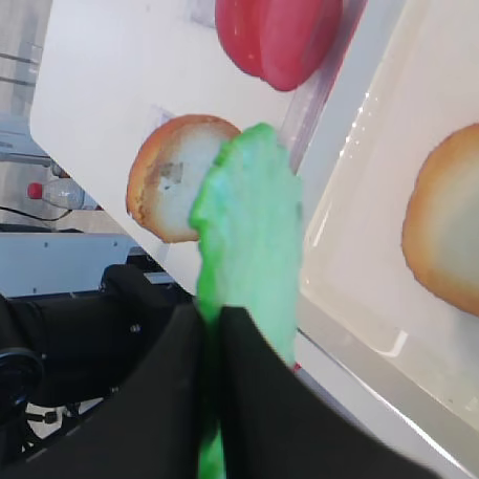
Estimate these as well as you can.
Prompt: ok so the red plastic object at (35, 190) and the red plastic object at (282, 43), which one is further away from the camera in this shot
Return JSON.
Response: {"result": "red plastic object at (35, 190)"}

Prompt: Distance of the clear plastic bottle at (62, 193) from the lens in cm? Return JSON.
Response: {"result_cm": 104.9}

